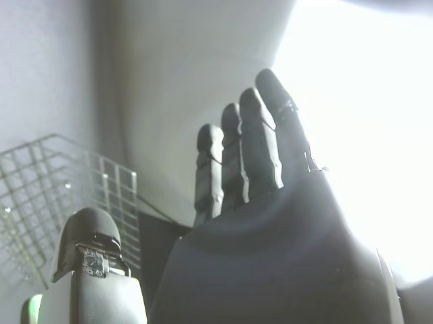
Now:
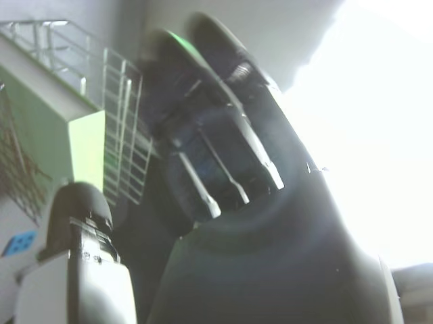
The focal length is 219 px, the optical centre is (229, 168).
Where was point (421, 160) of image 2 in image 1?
[392, 173]
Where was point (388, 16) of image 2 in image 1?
[312, 67]
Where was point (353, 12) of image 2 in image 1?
[283, 70]
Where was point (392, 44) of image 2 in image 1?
[324, 87]
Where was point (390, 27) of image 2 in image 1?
[318, 74]
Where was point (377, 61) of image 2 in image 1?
[317, 102]
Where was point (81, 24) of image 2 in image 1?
[67, 132]
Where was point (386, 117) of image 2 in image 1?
[344, 144]
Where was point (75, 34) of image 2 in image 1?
[63, 141]
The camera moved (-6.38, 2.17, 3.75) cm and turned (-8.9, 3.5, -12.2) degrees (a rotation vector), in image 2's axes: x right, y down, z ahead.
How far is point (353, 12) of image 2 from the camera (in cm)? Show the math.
Match in image 1: (283, 70)
Lens distortion: small
Without the rotation = (283, 70) rotated by (8.9, -3.5, 12.2) degrees = (297, 42)
Shift in x = 297 - 353 = -56 px
Pixels from centre = 297 - 229 = 68 px
Depth = (focal length * move right - pixels from centre * move ahead) / shift = (219 * (-6.38) - 68 * 3.75) / (-56) = (-1397.22 - 255) / (-56) = -1652.22 / (-56) = 29.5 cm
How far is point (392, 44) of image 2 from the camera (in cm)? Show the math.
Match in image 1: (324, 87)
Lens distortion: small
Without the rotation = (324, 87) rotated by (8.9, -3.5, 12.2) degrees = (333, 71)
Shift in x = 333 - 392 = -59 px
Pixels from centre = 333 - 229 = 104 px
Depth = (focal length * move right - pixels from centre * move ahead) / shift = (219 * (-6.38) - 104 * 3.75) / (-59) = (-1397.22 - 390) / (-59) = -1787.22 / (-59) = 30.3 cm
